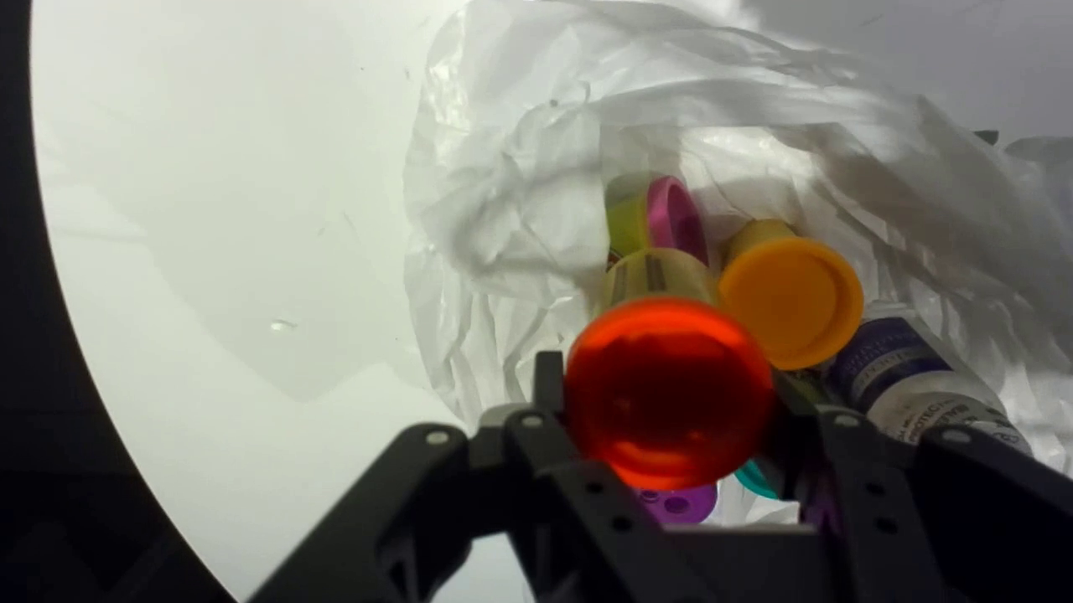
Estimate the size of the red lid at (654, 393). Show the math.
True size ≈ 4.8 cm
Edge pixels: (565, 393), (773, 393)
Apparent size = 773 - 565 = 208 px
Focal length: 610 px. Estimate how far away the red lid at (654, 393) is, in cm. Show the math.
Depth = focal length × true size / apparent size = 610 × 4.8 / 208 = 14.1 cm
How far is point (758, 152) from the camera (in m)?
0.25
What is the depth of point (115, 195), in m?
0.34
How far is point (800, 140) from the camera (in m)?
0.24
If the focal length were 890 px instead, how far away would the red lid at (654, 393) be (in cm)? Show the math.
Depth = focal length × true size / apparent size = 890 × 4.8 / 208 = 20.5 cm
